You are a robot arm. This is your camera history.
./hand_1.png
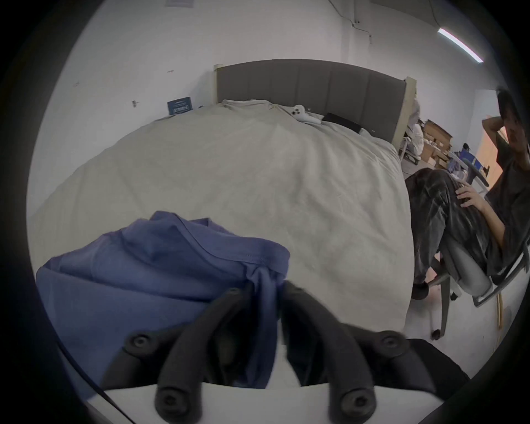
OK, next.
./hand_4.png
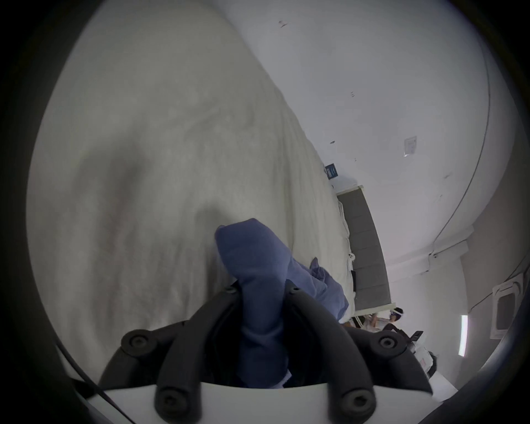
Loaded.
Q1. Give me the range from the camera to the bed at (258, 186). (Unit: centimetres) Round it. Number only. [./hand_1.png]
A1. 24

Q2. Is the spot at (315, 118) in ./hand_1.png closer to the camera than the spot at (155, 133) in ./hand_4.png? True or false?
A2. false

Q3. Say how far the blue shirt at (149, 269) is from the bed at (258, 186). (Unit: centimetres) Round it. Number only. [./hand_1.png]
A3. 18

